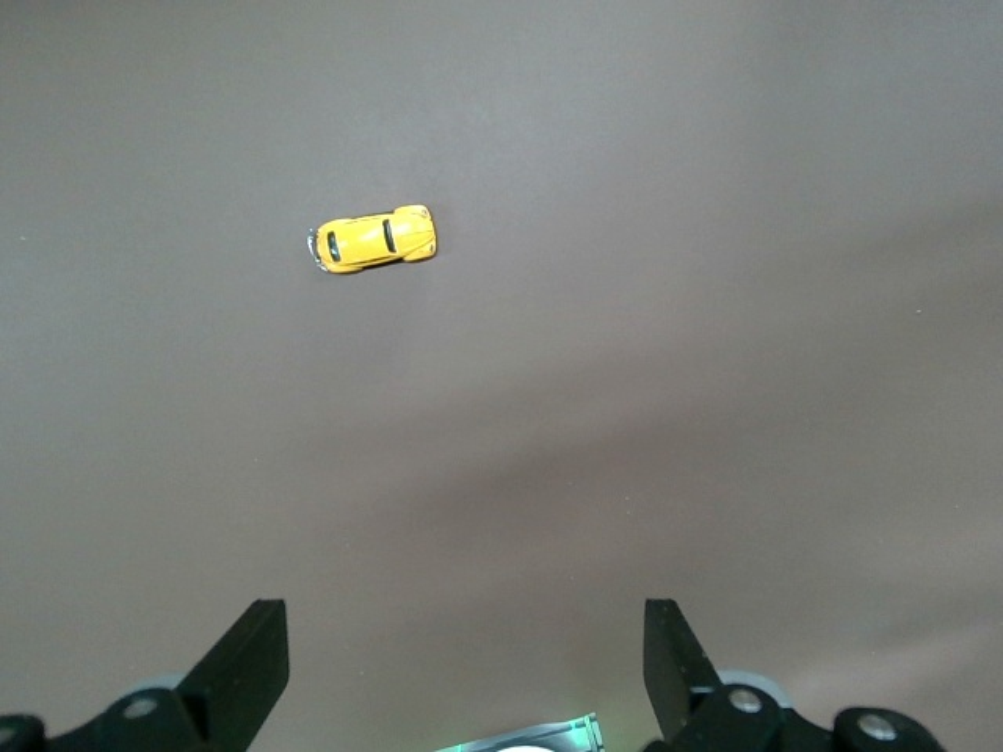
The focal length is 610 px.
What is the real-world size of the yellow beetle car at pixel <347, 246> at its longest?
0.117 m.

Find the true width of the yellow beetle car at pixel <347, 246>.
0.045 m.

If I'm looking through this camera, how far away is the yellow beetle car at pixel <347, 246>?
0.532 m.

